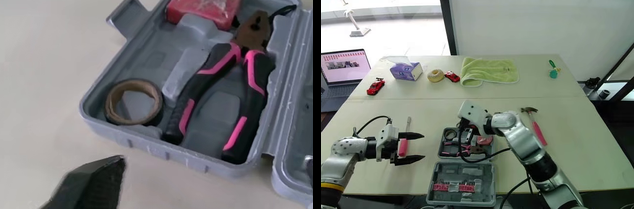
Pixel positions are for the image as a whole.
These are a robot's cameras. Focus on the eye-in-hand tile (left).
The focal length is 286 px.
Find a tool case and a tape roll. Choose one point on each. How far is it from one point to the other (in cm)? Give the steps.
Tool case: at (138, 139), depth: about 17.3 cm
Tape roll: at (110, 104), depth: about 19.3 cm
Difference in the image plane: about 3.3 cm
Depth difference = 19.3 - 17.3 = 2.0 cm
Straight-line distance = sqrt(difference in the image plane^2 + depth difference^2) = sqrt(3.3^2 + 2.0^2) = 3.9 cm
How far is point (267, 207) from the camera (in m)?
0.168
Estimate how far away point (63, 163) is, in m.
0.177
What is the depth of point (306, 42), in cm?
22.6
